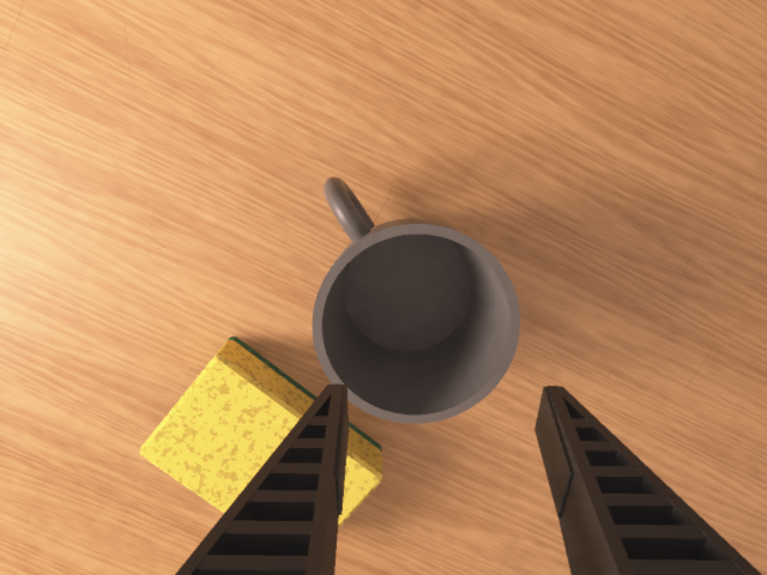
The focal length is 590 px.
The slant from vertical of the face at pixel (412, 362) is 6°.
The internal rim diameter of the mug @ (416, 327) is 8 cm.
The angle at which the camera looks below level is 77°.
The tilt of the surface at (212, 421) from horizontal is 0°.
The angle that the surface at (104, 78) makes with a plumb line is 90°.
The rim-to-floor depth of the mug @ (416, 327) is 7 cm.
